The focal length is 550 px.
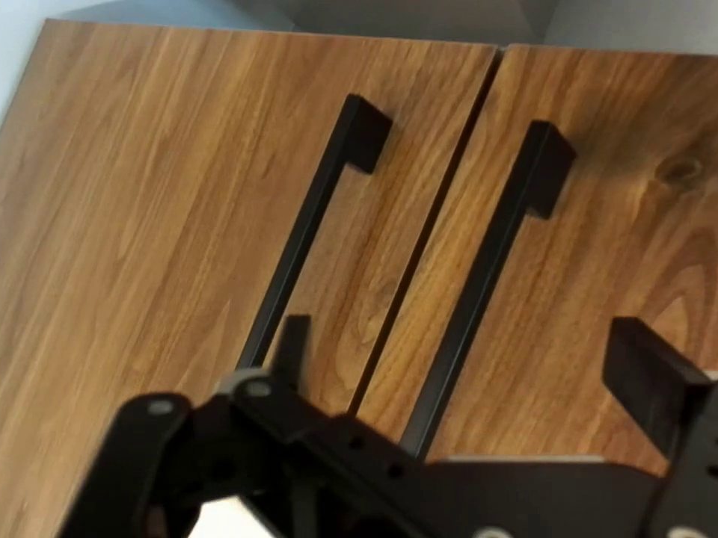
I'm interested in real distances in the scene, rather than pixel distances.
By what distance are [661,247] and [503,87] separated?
0.372 feet

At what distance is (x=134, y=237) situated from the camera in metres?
0.435

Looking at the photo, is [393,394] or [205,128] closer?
[393,394]

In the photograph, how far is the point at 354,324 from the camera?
0.971 ft

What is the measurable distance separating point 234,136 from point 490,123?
193 millimetres

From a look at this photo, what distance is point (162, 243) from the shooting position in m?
0.411

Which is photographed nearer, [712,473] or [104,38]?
[712,473]

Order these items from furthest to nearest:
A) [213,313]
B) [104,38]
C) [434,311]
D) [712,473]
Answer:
[104,38] → [213,313] → [434,311] → [712,473]

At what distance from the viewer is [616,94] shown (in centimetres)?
24.7

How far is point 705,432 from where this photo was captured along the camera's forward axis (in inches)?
3.71

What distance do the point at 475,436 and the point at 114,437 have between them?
0.180 m

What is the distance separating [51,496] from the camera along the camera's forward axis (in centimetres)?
42.0

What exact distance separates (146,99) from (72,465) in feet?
0.997

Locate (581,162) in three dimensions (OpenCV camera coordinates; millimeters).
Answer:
(100, -48, 248)

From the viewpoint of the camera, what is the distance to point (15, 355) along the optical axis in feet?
1.648

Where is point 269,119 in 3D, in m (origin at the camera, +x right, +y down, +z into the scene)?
(-0.061, -0.102, 0.374)

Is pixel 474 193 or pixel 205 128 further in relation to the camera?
pixel 205 128

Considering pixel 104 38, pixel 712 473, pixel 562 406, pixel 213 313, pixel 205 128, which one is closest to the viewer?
pixel 712 473

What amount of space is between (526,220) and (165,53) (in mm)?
362

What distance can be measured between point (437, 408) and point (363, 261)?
0.339ft

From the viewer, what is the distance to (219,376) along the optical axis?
1.133ft

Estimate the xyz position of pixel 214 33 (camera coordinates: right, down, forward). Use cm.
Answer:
(-11.4, -18.6, 43.3)

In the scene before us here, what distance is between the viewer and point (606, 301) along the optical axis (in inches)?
8.99
